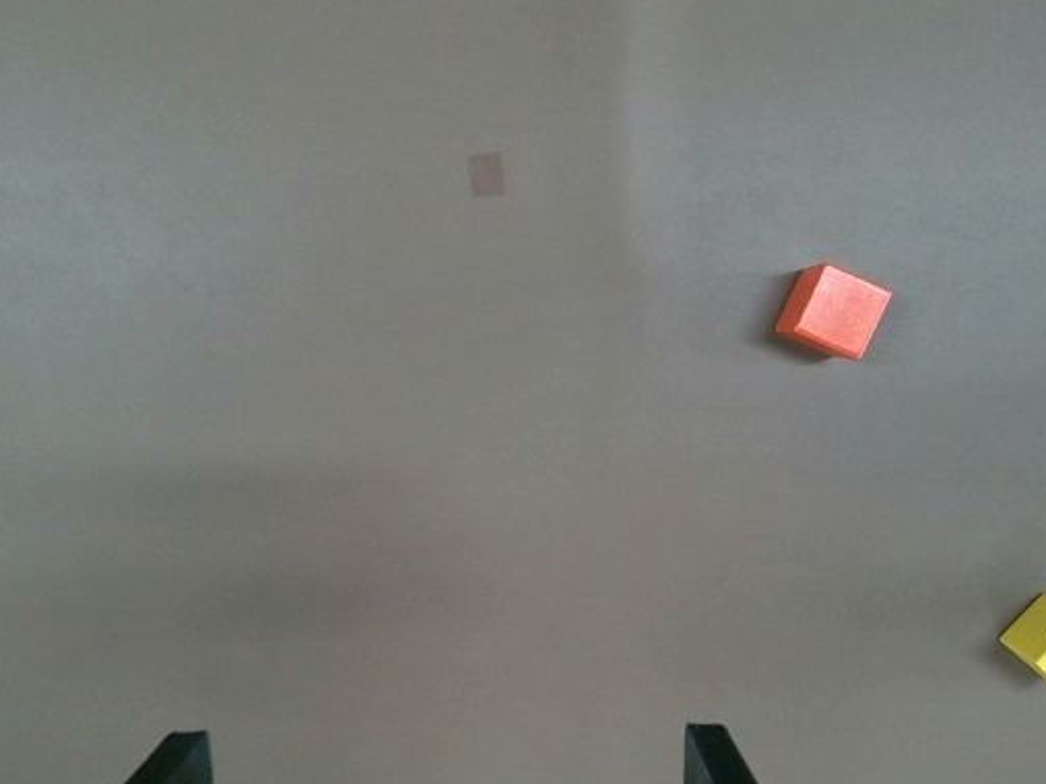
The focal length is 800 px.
Measured from the camera, the red block seen at (834, 308) is 52 centimeters away.
For the red block seen at (834, 308), the width is 6 centimeters.
